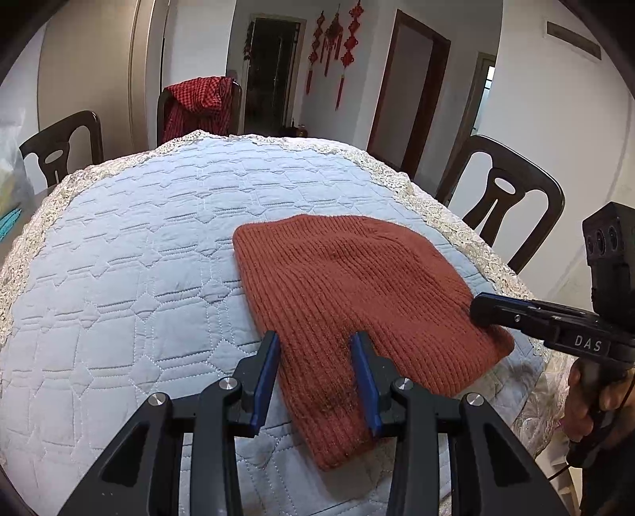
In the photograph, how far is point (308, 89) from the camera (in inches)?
103.77

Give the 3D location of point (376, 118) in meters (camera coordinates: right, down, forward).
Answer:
(0.635, -1.554, 2.045)

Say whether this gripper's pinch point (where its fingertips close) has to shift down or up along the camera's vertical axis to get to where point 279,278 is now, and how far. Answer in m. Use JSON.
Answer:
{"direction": "up", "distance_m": 0.031}

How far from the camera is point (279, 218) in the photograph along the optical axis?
279mm

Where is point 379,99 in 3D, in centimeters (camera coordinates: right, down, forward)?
(64.9, -170.4, 190.0)

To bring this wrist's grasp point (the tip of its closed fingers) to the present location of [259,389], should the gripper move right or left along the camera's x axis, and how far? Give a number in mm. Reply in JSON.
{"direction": "left", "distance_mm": 19}

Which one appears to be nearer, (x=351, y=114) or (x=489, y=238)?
(x=489, y=238)

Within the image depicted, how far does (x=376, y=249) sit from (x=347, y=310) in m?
0.068

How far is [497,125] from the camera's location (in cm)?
88.6

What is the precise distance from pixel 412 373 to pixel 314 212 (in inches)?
9.10

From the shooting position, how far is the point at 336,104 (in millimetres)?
2220

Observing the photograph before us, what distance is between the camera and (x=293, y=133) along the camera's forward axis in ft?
9.800

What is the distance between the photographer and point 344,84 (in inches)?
78.35

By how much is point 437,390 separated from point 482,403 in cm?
5.6

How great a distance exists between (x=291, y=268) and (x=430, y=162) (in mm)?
3106

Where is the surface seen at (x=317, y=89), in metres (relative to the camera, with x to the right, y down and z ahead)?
(0.047, -2.324, 2.451)

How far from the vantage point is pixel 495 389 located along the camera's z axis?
0.146 meters

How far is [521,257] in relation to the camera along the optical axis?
46.8 cm

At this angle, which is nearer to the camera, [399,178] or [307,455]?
[307,455]

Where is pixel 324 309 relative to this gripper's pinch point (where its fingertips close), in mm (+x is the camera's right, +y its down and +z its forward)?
(7, -14, 11)

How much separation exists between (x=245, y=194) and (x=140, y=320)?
0.216m

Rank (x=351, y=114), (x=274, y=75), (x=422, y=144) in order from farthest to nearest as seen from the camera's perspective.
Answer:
1. (x=274, y=75)
2. (x=422, y=144)
3. (x=351, y=114)

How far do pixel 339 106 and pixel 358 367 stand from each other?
2.781 metres

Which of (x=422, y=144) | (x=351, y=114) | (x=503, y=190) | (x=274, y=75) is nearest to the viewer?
(x=503, y=190)

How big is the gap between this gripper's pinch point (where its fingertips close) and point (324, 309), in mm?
19

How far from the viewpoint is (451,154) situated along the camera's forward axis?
7.508 feet

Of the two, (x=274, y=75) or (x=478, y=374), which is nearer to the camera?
(x=478, y=374)
